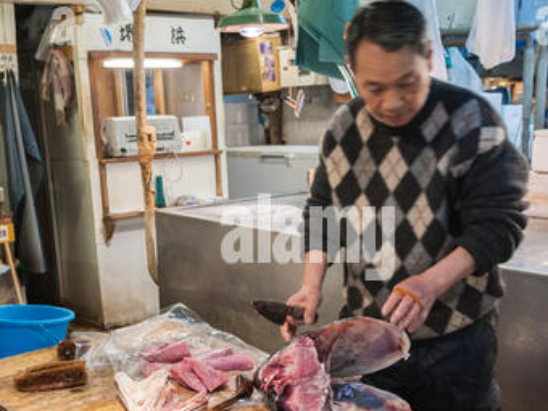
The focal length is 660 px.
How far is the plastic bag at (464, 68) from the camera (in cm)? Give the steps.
Edges: (446, 48), (480, 93)
Real size ≈ 28.9 cm
Size in pixels = √((480 − 446)² + (93 − 48)²) = 56 px
Depth = focal length × real size / size in pixels = 660 × 28.9 / 56 = 340.6 cm
